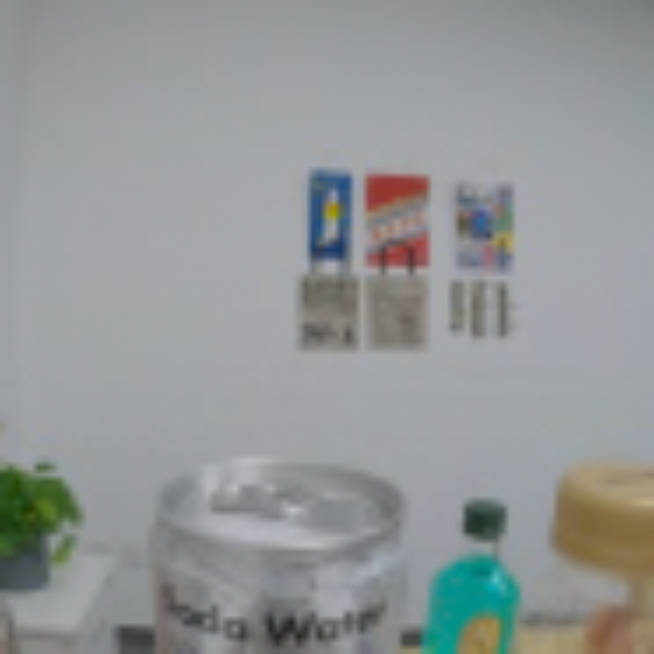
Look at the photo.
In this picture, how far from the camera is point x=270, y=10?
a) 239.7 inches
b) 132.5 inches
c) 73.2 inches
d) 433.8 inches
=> c)
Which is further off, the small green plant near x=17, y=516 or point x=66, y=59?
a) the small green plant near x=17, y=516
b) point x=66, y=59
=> b)
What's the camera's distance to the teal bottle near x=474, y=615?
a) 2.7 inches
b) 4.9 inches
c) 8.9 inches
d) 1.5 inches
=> c)
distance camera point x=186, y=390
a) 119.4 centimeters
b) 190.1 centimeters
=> b)
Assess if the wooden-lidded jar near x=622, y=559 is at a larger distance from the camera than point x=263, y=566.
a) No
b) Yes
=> b)
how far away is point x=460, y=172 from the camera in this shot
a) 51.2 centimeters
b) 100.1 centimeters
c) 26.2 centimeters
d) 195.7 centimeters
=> d)
